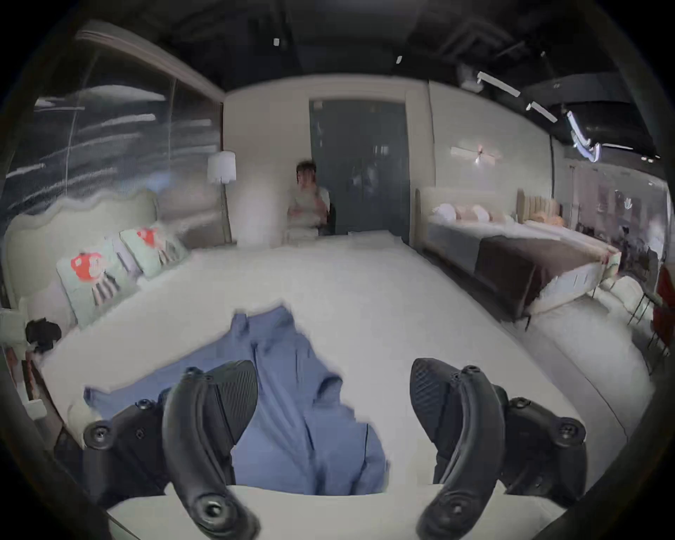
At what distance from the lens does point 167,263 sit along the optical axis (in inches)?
37.58

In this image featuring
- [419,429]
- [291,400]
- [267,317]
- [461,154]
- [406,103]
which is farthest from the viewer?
[461,154]

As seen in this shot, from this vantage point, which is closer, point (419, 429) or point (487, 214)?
point (419, 429)

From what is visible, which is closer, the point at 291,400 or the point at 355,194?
the point at 291,400

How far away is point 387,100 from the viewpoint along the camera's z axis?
2.224 metres

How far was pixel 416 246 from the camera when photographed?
2.971 metres

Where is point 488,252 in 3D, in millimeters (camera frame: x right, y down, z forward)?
(1266, -152, 1365)

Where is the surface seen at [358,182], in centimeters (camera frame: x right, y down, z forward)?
(30.8, -129.2, 271.6)

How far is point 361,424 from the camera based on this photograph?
0.235 meters

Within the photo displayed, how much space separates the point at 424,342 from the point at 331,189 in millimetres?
2712

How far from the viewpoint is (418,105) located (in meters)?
2.240

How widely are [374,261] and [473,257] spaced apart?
50.93 inches

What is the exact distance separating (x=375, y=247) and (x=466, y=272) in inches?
52.35

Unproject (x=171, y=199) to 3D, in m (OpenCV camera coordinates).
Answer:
(-1.705, -0.733, 1.492)

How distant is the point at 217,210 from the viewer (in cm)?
238.9

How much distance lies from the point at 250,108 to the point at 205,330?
10.851ft

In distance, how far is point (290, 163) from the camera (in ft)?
8.390

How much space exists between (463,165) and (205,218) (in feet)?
12.909

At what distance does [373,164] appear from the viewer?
262.1cm

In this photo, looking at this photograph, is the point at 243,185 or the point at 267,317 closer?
the point at 267,317

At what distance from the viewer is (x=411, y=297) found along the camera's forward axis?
22.48 inches

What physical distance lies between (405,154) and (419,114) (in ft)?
2.583

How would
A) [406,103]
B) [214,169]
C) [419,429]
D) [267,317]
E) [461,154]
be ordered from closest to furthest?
[419,429]
[267,317]
[214,169]
[406,103]
[461,154]
